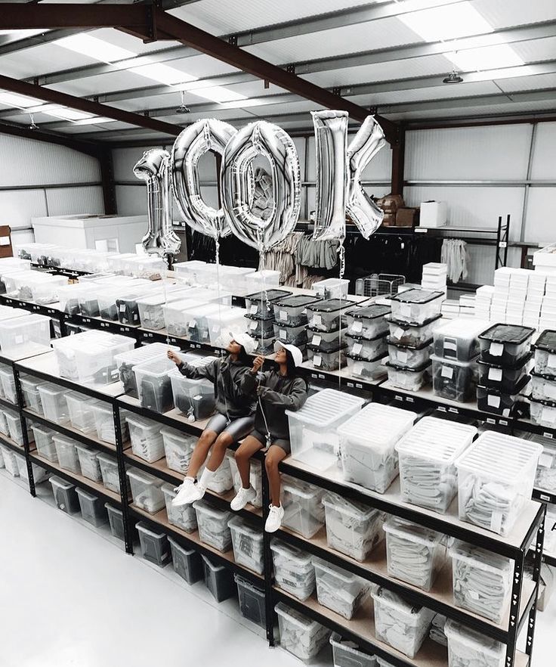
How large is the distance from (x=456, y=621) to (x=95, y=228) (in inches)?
471

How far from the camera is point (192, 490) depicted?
138 inches

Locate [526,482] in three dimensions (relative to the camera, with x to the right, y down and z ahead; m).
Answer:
(1.22, 0.73, 2.60)

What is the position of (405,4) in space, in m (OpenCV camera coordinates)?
(1.18, -3.03, 4.89)

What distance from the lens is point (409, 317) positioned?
3.94 meters

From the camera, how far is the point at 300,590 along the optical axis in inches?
130

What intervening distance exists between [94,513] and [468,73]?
672cm

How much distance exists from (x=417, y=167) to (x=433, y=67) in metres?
3.18

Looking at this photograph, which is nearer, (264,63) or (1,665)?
(1,665)

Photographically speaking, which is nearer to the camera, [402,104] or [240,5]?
[240,5]

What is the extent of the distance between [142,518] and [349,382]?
6.51 feet

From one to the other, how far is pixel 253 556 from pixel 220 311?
2479 millimetres

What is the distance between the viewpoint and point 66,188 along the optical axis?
14.8 metres

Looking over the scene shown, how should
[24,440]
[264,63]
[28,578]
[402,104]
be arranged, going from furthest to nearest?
[402,104] > [264,63] > [24,440] > [28,578]

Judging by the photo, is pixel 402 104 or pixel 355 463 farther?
pixel 402 104

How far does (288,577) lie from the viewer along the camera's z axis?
335 cm

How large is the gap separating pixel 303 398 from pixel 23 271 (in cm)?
634

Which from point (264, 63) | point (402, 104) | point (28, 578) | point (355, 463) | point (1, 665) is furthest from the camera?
point (402, 104)

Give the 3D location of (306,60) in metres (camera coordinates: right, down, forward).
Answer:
(0.36, -3.52, 6.82)

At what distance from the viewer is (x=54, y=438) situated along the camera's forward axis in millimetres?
4895

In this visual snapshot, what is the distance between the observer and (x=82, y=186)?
15203 mm

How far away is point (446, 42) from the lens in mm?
5734

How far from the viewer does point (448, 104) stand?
823 cm
